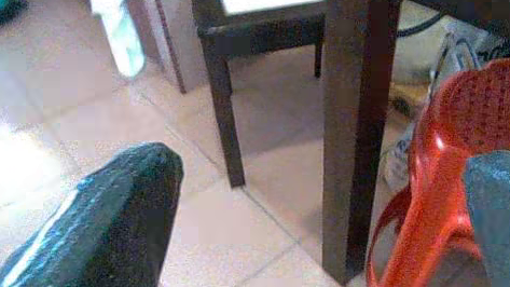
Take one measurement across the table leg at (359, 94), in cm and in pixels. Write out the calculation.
Physical size ≈ 7.9 cm
Opposite edges: (325, 94), (387, 94)
Apparent size = 387 − 325 = 62 px
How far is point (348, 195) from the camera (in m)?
0.663
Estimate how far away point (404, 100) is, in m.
1.105
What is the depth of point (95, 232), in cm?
6.7
